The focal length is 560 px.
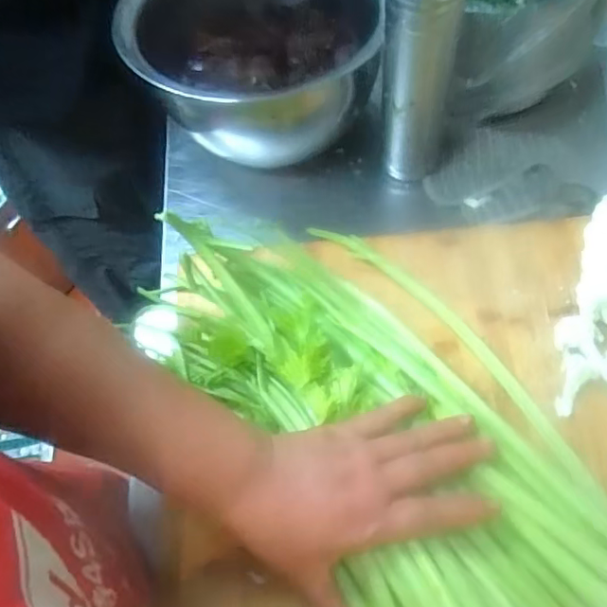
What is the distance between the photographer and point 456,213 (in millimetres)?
557

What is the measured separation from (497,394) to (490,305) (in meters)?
0.081

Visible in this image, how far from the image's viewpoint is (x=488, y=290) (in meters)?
0.477

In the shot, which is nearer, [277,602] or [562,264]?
[277,602]

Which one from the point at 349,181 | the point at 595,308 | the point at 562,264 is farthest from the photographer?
the point at 349,181

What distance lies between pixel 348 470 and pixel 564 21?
47.6 centimetres

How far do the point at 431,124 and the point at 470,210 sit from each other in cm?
9.3

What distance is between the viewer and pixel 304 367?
40.7 cm

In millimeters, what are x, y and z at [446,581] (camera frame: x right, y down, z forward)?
(87, 168, 336)

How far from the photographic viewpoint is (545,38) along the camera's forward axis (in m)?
0.539

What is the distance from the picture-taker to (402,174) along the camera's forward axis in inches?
22.98

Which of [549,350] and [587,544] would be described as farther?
[549,350]

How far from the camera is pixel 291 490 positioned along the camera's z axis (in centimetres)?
33.6

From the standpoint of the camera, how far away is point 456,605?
0.331 m

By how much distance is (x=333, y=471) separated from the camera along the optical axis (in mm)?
343

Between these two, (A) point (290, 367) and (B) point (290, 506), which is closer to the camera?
(B) point (290, 506)

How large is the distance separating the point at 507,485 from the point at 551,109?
464 millimetres

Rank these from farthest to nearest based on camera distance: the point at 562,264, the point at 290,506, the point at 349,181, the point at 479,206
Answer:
the point at 349,181 → the point at 479,206 → the point at 562,264 → the point at 290,506

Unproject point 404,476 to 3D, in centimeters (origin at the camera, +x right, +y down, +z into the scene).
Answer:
(6.6, 11.2, 36.0)

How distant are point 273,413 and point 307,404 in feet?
0.093

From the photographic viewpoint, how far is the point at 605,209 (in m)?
0.431

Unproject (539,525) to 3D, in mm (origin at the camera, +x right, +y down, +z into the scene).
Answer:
(154, 144, 359)
